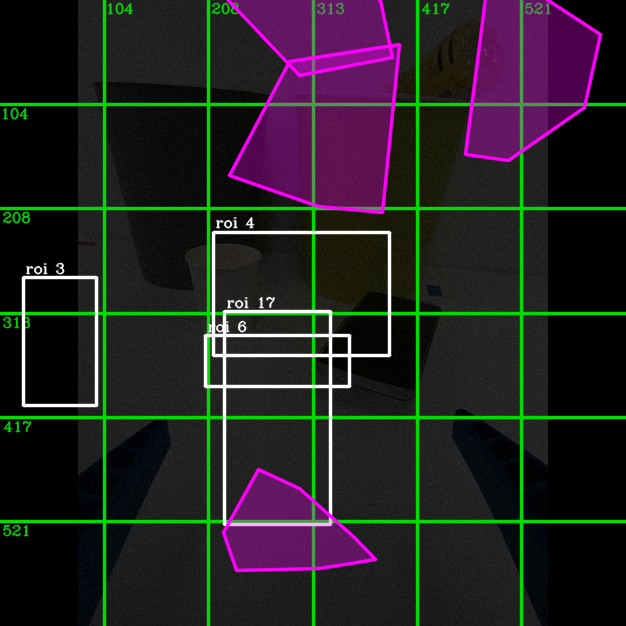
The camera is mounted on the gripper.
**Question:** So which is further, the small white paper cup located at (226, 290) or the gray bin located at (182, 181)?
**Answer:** the gray bin

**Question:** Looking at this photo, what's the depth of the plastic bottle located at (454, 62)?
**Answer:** roughly 35.0 cm

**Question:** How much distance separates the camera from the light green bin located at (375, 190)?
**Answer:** roughly 40.7 cm

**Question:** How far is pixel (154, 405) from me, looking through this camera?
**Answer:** roughly 29.9 cm

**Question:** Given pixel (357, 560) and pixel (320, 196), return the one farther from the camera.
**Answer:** pixel (320, 196)

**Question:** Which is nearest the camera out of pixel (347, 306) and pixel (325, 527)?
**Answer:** pixel (325, 527)

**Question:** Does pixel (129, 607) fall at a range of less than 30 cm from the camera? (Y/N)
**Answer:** Y

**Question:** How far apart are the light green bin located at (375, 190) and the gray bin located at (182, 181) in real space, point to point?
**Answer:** roughly 20.8 cm

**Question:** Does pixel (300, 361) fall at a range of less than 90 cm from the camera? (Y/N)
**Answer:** Y

